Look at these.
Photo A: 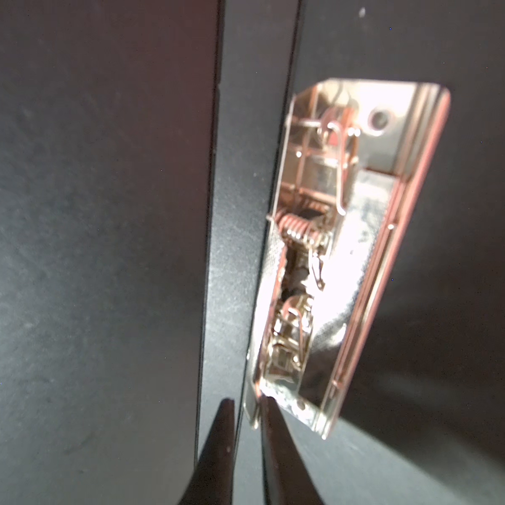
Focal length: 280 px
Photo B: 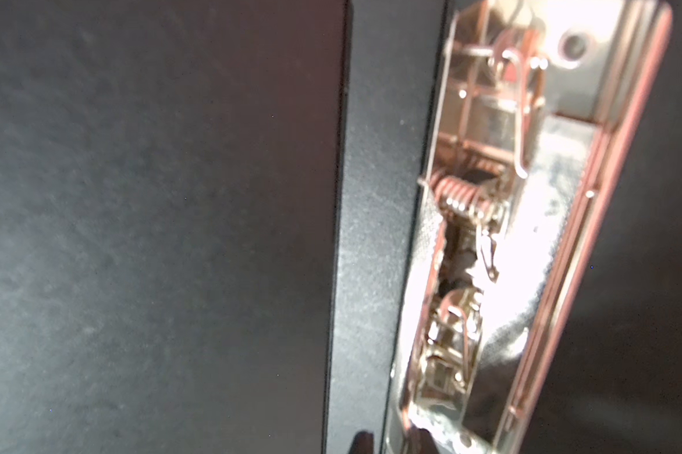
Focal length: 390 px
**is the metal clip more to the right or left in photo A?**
right

